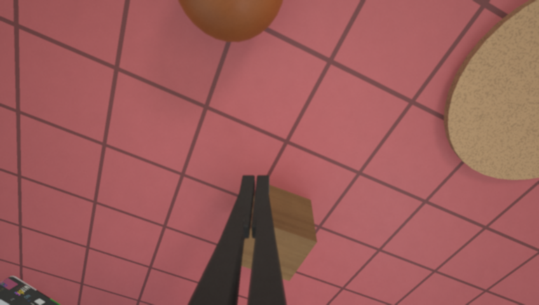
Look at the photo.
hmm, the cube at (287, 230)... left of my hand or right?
The answer is right.
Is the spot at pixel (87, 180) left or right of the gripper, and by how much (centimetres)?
Probably 10.8 cm to the left.
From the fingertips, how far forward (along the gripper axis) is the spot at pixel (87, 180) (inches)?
About 1.0 in along the axis.
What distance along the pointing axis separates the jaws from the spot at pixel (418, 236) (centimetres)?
1.8 cm forward.
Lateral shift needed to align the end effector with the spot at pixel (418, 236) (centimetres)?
It's 10.5 cm to the right.
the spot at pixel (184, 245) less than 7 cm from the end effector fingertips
no
